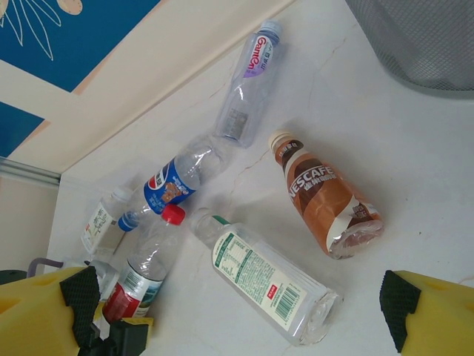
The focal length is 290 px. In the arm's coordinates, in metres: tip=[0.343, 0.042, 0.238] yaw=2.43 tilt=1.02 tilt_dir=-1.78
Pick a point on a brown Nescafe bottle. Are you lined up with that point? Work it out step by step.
Brown Nescafe bottle: at (322, 196)
Spot straight below the gripper: (392, 290)
Gap right in the image ≈ -0.033 m
Gap up in the image ≈ 0.078 m
Image right, in the arm's axes = (cos(yaw), sin(yaw)) = (cos(2.43), sin(2.43)) = (-0.757, 0.653)
Image up, in the arm's axes = (-sin(yaw), cos(yaw)) = (-0.653, -0.757)
Move = gap right × image right + gap up × image up = -0.033 × (-0.757, 0.653) + 0.078 × (-0.653, -0.757) = (-0.026, -0.081) m
Goal = tip + move = (0.343, 0.042) + (-0.026, -0.081) = (0.317, -0.039) m
Distance to move = √((-0.026)² + (-0.081)²) = 0.085 m
Lined up (within 0.02 m)? 0.085 ≥ 0.02, so no
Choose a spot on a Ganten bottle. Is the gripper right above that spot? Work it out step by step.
Ganten bottle: at (248, 81)
Spot straight below the gripper: (392, 290)
Gap right in the image ≈ -0.119 m
Gap up in the image ≈ 0.256 m
Image right, in the arm's axes = (cos(yaw), sin(yaw)) = (cos(2.43), sin(2.43)) = (-0.757, 0.653)
Image up, in the arm's axes = (-sin(yaw), cos(yaw)) = (-0.653, -0.757)
Move = gap right × image right + gap up × image up = -0.119 × (-0.757, 0.653) + 0.256 × (-0.653, -0.757) = (-0.077, -0.271) m
Goal = tip + move = (0.343, 0.042) + (-0.077, -0.271) = (0.266, -0.229) m
Distance to move = √((-0.077)² + (-0.271)²) = 0.282 m
Lined up (within 0.02 m)? 0.282 ≥ 0.02, so no
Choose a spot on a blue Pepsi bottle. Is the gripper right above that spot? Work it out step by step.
Blue Pepsi bottle: at (175, 182)
Spot straight below the gripper: (392, 290)
Gap right in the image ≈ -0.252 m
Gap up in the image ≈ 0.146 m
Image right, in the arm's axes = (cos(yaw), sin(yaw)) = (cos(2.43), sin(2.43)) = (-0.757, 0.653)
Image up, in the arm's axes = (-sin(yaw), cos(yaw)) = (-0.653, -0.757)
Move = gap right × image right + gap up × image up = -0.252 × (-0.757, 0.653) + 0.146 × (-0.653, -0.757) = (0.095, -0.275) m
Goal = tip + move = (0.343, 0.042) + (0.095, -0.275) = (0.438, -0.233) m
Distance to move = √(0.095² + (-0.275)²) = 0.291 m
Lined up (within 0.02 m)? 0.291 ≥ 0.02, so no
